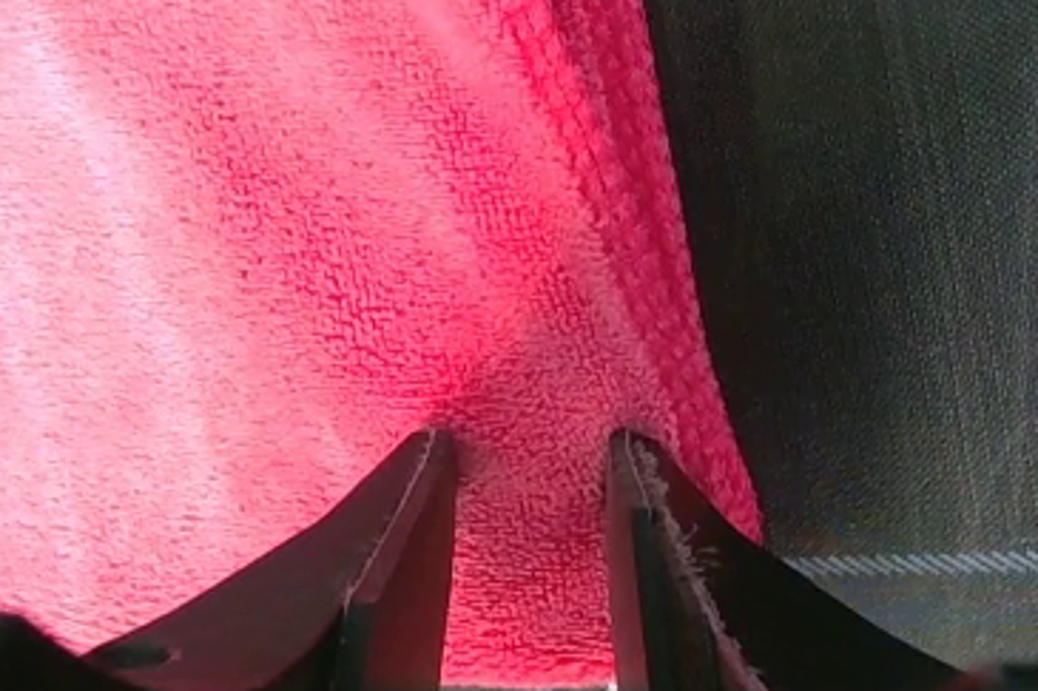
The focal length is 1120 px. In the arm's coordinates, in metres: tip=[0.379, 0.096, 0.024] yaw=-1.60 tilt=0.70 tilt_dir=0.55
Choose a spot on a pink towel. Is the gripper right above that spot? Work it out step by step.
Pink towel: pixel (149, 123)
Where the gripper would land: (526, 462)
Gap right in the picture ~ -0.054 m
Gap up in the picture ~ 0.042 m
Picture right, in the arm's axes = (cos(yaw), sin(yaw)) = (cos(-1.60), sin(-1.60)) = (-0.029, -1.000)
Picture up, in the arm's axes = (-sin(yaw), cos(yaw)) = (1.000, -0.029)
Move = gap right * picture right + gap up * picture up = -0.054 * (-0.029, -1.000) + 0.042 * (1.000, -0.029) = (0.044, 0.053) m
Target = tip + move = (0.379, 0.096) + (0.044, 0.053) = (0.423, 0.149) m
Distance to move = sqrt(0.044**2 + 0.053**2) = 0.069 m
Lined up (within 0.02 m)? 0.069 >= 0.02, so no
